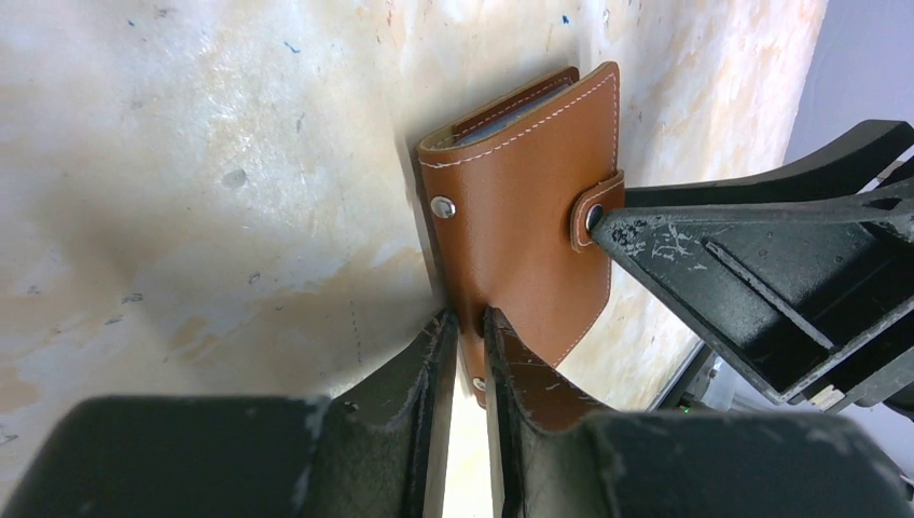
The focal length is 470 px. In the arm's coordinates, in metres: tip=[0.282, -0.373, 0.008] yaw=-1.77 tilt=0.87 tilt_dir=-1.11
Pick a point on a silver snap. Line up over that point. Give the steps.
Silver snap: pixel (442, 205)
Going straight down, the gripper lands at: (451, 312)
Error right in the picture ≈ -0.013 m
Error up in the picture ≈ 0.041 m
Picture right, in the arm's axes = (cos(yaw), sin(yaw)) = (cos(-1.77), sin(-1.77)) = (-0.198, -0.980)
Picture up, in the arm's axes = (-sin(yaw), cos(yaw)) = (0.980, -0.198)
Move = error right × picture right + error up × picture up = -0.013 × (-0.198, -0.980) + 0.041 × (0.980, -0.198) = (0.043, 0.005) m
New position = tip + move = (0.282, -0.373) + (0.043, 0.005) = (0.325, -0.368) m
Distance to move = √(0.043² + 0.005²) = 0.043 m
Already lined up (within 0.02 m)? 0.043 ≥ 0.02, so no
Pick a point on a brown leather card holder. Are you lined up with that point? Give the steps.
Brown leather card holder: pixel (522, 177)
Going straight down, the gripper lands at: (451, 312)
Error right in the picture ≈ 0.012 m
Error up in the picture ≈ 0.045 m
Picture right, in the arm's axes = (cos(yaw), sin(yaw)) = (cos(-1.77), sin(-1.77)) = (-0.198, -0.980)
Picture up, in the arm's axes = (-sin(yaw), cos(yaw)) = (0.980, -0.198)
Move = error right × picture right + error up × picture up = 0.012 × (-0.198, -0.980) + 0.045 × (0.980, -0.198) = (0.042, -0.021) m
New position = tip + move = (0.282, -0.373) + (0.042, -0.021) = (0.324, -0.394) m
Distance to move = √(0.042² + (-0.021)²) = 0.047 m
Lined up (within 0.02 m)? 0.047 ≥ 0.02, so no
